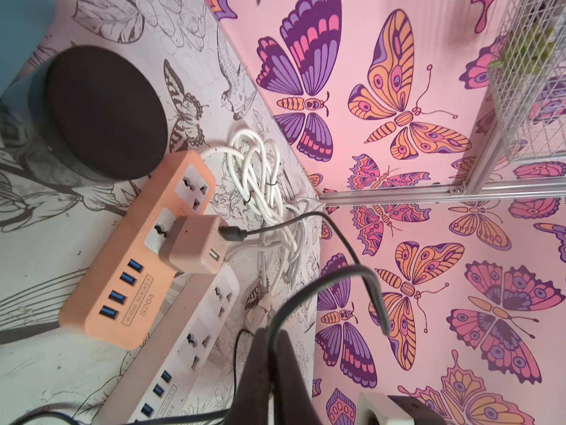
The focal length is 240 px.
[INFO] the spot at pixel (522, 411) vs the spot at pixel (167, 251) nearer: The spot at pixel (167, 251)
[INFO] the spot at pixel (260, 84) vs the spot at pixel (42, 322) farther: The spot at pixel (260, 84)
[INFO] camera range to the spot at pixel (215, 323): 0.248 m
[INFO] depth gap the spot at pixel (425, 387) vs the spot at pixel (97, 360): 0.415 m
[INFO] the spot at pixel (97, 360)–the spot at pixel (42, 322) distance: 0.049 m
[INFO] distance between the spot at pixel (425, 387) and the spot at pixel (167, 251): 0.689 m
